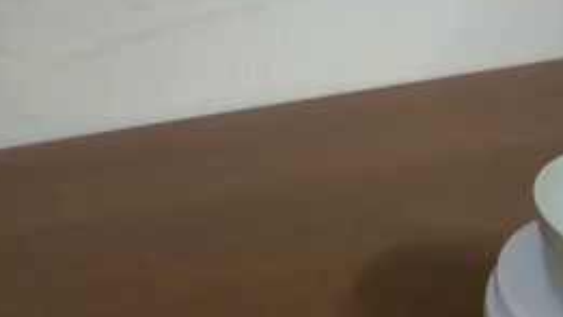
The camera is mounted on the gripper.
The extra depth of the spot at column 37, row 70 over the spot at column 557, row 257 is 27.9 cm.
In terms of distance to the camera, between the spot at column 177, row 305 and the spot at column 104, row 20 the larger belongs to the spot at column 104, row 20.
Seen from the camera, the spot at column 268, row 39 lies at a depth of 62.5 cm.
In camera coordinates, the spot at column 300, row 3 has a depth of 62.1 cm.
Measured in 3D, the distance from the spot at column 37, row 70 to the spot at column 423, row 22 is 34.7 cm.
